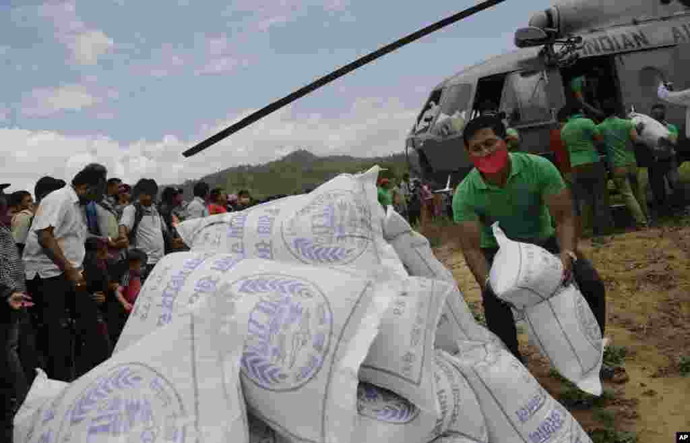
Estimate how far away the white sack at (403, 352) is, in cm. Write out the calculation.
Endpoints: (430, 278), (418, 409)
Real size ≈ 37.5 cm
Apparent size = √((430 − 418)² + (409 − 278)²) = 132 px
Focal length ≈ 610 px
Depth = focal length × real size ÷ apparent size = 610 × 37.5 ÷ 132 = 173.3 cm
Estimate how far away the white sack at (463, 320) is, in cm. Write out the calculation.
Endpoints: (449, 284), (449, 353)
Real size ≈ 26.3 cm
Apparent size = 353 − 284 = 69 px
Depth = focal length × real size ÷ apparent size = 610 × 26.3 ÷ 69 = 232.5 cm
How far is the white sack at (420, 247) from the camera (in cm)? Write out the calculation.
Endpoints: (388, 206), (440, 280)
Real size ≈ 36.8 cm
Apparent size = √((440 − 388)² + (280 − 206)²) = 90 px
Depth = focal length × real size ÷ apparent size = 610 × 36.8 ÷ 90 = 249.4 cm
